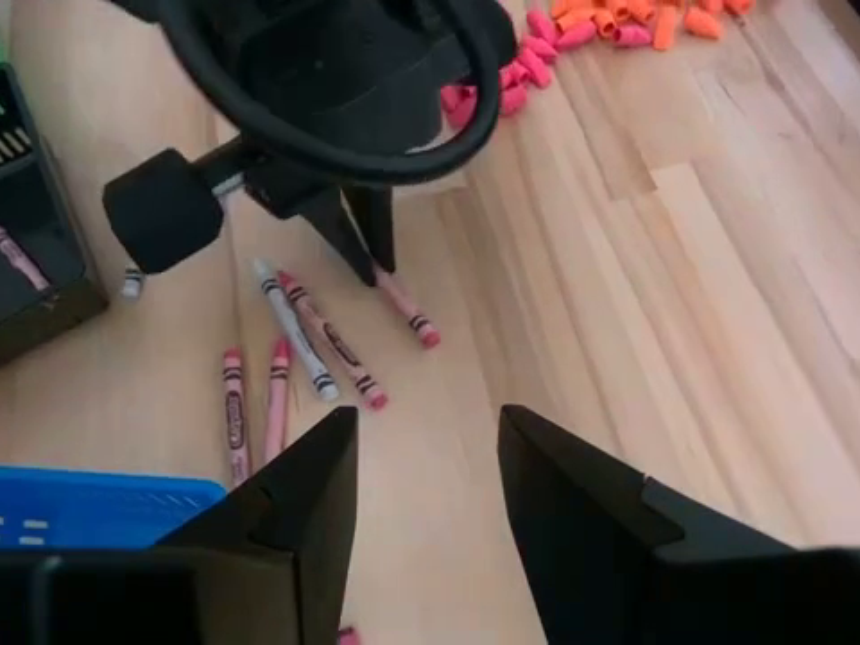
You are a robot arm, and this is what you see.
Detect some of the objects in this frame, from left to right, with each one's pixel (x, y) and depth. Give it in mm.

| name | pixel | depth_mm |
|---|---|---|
| white crayon | [321, 378] | 282 |
| pink eraser cap | [583, 33] | 348 |

